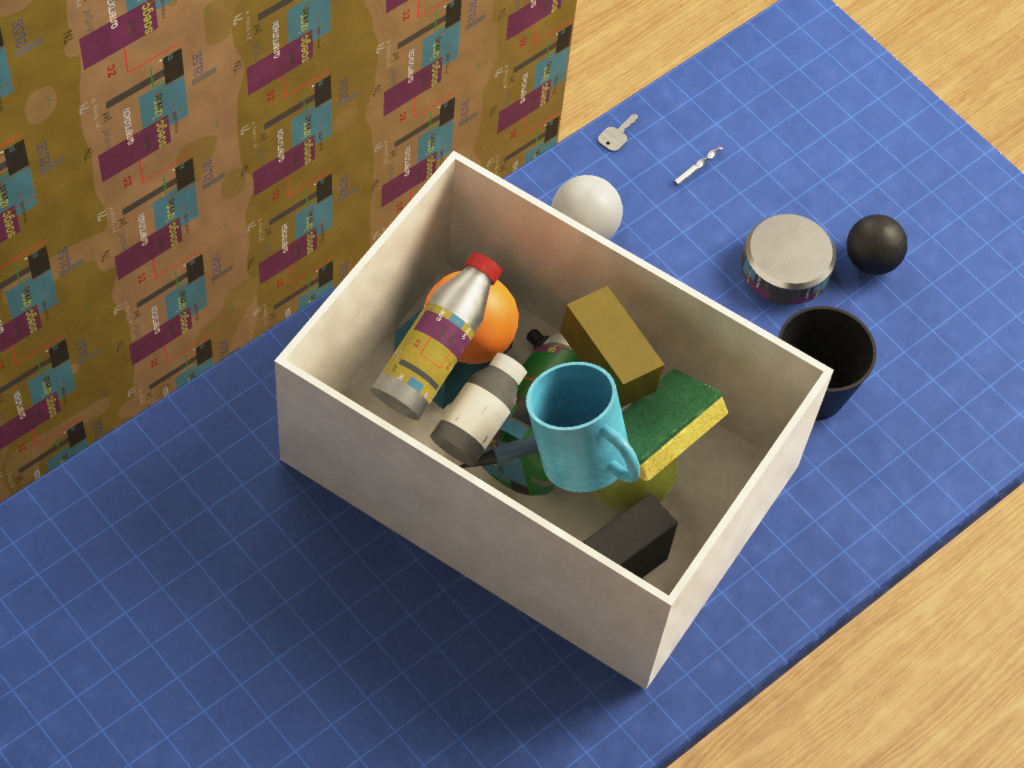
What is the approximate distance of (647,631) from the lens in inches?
70.39

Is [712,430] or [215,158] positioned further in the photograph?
[215,158]

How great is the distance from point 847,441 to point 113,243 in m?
0.852

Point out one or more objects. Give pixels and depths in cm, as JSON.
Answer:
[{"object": "box", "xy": [637, 537], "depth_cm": 186.1}, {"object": "sponge", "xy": [670, 420], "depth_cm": 185.2}]

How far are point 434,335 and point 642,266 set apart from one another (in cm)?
19.3

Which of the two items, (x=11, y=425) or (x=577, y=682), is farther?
(x=11, y=425)

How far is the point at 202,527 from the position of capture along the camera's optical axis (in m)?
1.924

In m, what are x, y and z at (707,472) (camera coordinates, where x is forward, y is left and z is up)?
(1.979, -0.174, -0.079)

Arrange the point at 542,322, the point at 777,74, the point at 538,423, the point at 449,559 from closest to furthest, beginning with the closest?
the point at 538,423 < the point at 449,559 < the point at 542,322 < the point at 777,74

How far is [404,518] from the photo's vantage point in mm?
1901

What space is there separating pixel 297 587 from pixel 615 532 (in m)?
0.277

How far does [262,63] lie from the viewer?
7.671ft

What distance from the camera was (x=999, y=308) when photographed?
2091 mm

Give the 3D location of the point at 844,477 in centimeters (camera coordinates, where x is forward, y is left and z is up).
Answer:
(198.9, -29.7, -8.3)

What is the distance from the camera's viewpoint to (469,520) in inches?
71.93

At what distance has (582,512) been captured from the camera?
6.402 feet

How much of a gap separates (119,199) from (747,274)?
2.270 feet

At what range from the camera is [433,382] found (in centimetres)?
182.6
